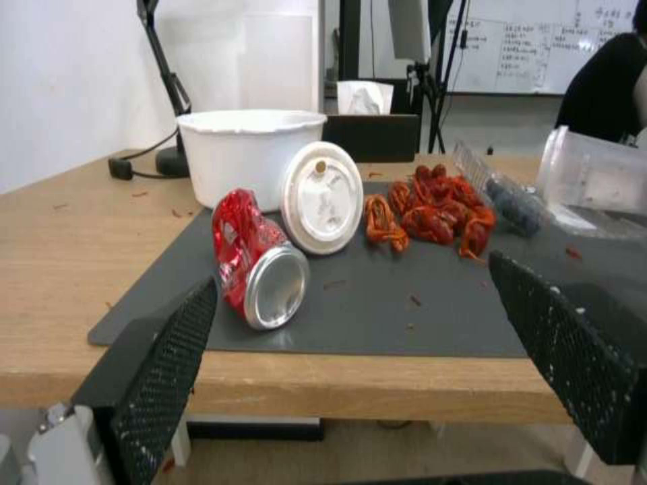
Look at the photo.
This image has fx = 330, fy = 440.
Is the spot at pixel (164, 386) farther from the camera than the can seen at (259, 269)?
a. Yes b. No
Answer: b.
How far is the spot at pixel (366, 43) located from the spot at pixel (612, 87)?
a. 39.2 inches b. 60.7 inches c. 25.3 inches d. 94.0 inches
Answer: b.
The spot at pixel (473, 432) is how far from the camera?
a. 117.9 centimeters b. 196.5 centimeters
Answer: a.
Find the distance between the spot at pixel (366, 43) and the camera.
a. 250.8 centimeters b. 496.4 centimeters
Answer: a.
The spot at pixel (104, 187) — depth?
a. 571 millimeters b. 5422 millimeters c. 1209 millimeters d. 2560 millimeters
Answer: a.
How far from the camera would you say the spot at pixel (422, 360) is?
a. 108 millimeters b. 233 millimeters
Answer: b.
